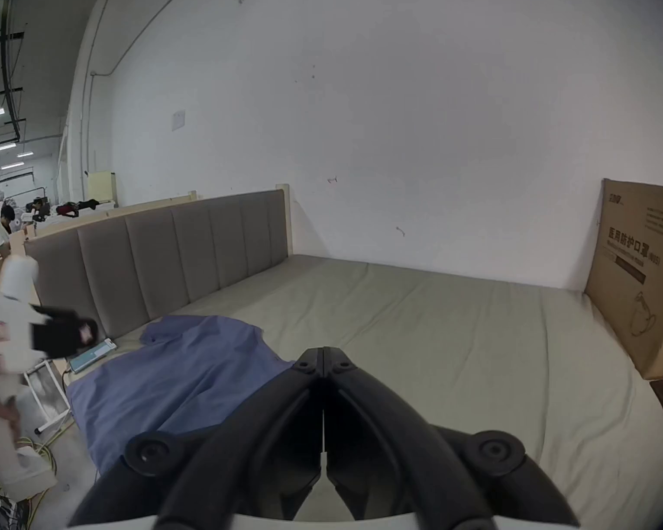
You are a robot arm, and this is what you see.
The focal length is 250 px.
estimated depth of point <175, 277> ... 72.1 cm.
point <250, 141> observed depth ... 126.6 cm.
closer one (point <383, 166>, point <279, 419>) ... Point <279, 419>.
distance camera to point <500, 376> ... 42.7 cm.
